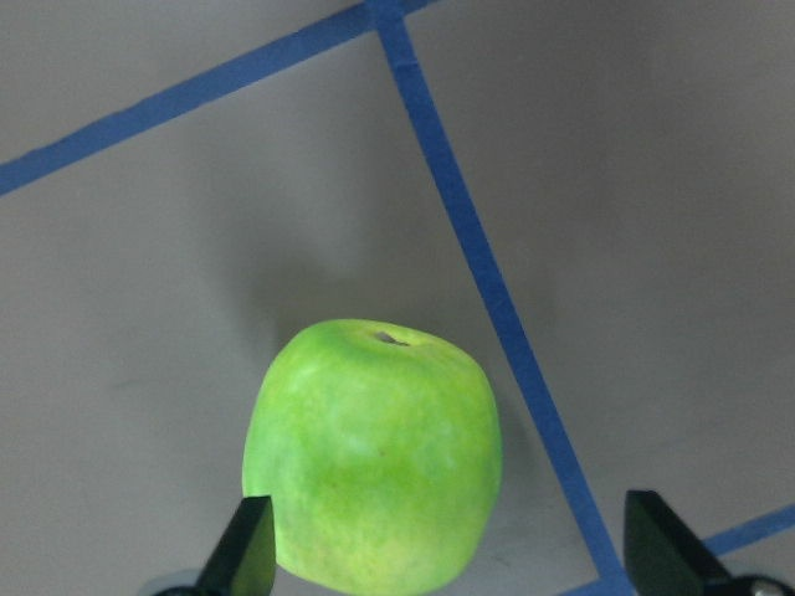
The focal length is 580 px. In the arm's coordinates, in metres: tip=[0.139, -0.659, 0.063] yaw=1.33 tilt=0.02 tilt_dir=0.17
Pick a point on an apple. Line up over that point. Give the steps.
Apple: pixel (374, 450)
Where the gripper would land: (445, 506)
Offset right in the picture ≈ -0.020 m
Offset up in the picture ≈ 0.018 m
Picture right, in the arm's axes = (cos(yaw), sin(yaw)) = (cos(1.33), sin(1.33)) = (0.238, 0.971)
Picture up, in the arm's axes = (-sin(yaw), cos(yaw)) = (-0.971, 0.238)
Move = offset right × picture right + offset up × picture up = -0.020 × (0.238, 0.971) + 0.018 × (-0.971, 0.238) = (-0.022, -0.015) m
New position = tip + move = (0.139, -0.659) + (-0.022, -0.015) = (0.117, -0.674) m
Distance to move = √((-0.022)² + (-0.015)²) = 0.027 m
Already lined up (within 0.02 m)? 0.027 ≥ 0.02, so no
